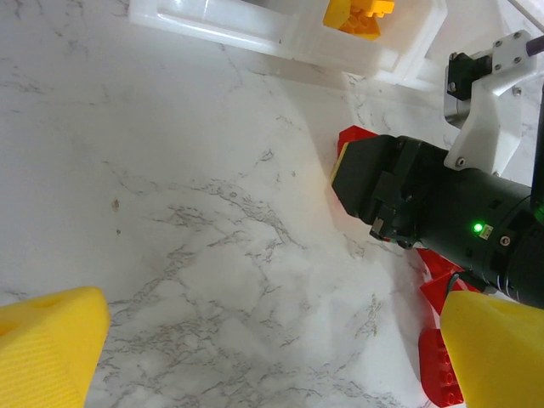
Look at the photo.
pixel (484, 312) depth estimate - 77 mm
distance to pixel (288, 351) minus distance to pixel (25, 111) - 52 mm
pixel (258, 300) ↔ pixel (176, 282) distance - 60 mm
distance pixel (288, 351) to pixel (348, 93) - 237 mm
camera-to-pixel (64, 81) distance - 200 mm
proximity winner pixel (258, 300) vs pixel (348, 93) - Pixel (258, 300)
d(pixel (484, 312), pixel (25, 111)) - 233 mm
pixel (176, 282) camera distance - 211 mm
